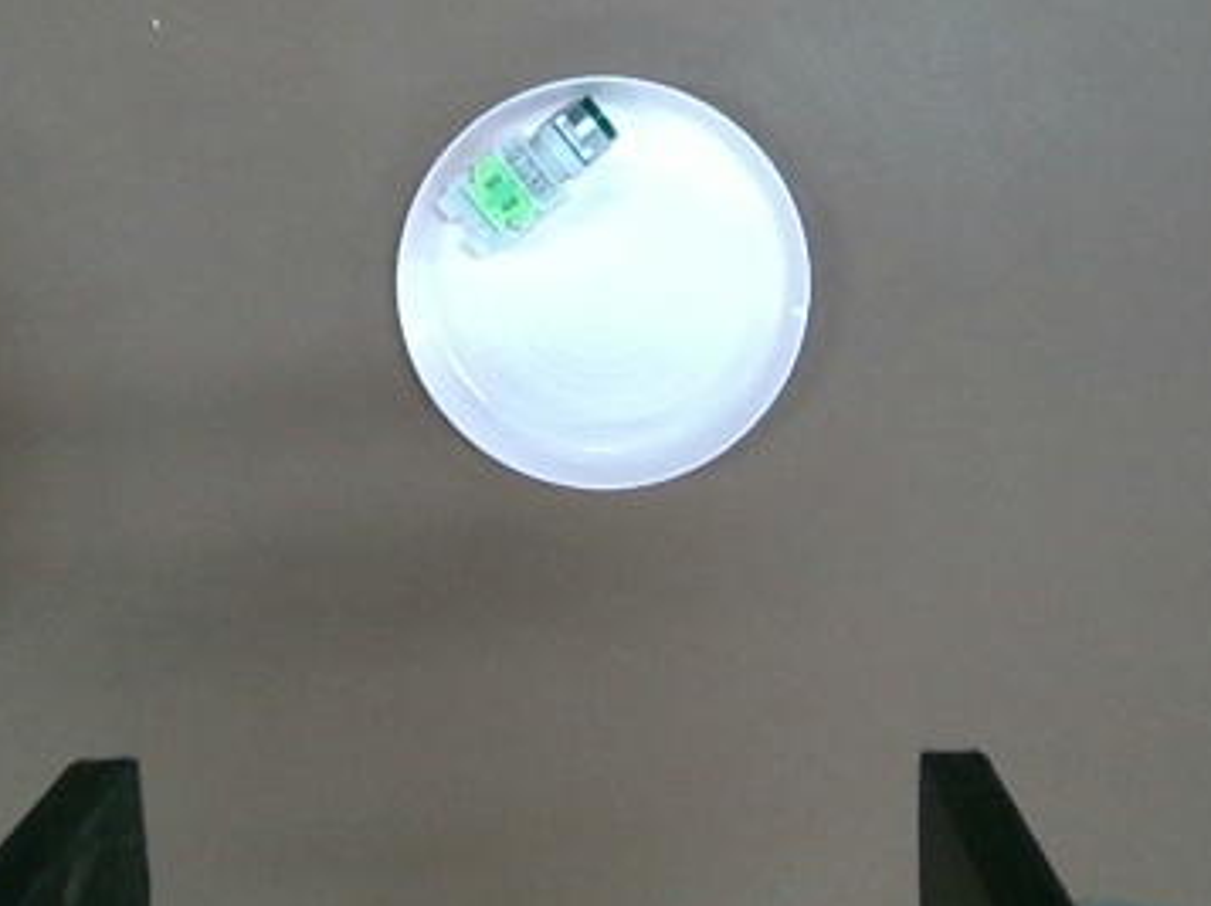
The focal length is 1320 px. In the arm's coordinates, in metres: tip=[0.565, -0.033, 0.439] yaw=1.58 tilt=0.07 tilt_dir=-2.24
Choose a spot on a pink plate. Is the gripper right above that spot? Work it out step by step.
Pink plate: at (649, 364)
Spot straight below the gripper: (641, 359)
Error right in the image ≈ 0.004 m
Error up in the image ≈ -0.002 m
Image right, in the arm's axes = (cos(yaw), sin(yaw)) = (cos(1.58), sin(1.58)) = (-0.009, 1.000)
Image up, in the arm's axes = (-sin(yaw), cos(yaw)) = (-1.000, -0.009)
Move = error right × image right + error up × image up = 0.004 × (-0.009, 1.000) + (-0.002) × (-1.000, -0.009) = (0.002, 0.004) m
Target = tip + move = (0.565, -0.033) + (0.002, 0.004) = (0.567, -0.029) m
Distance to move = √(0.002² + 0.004²) = 0.004 m
Lined up (within 0.02 m)? 0.004 < 0.02, so yes
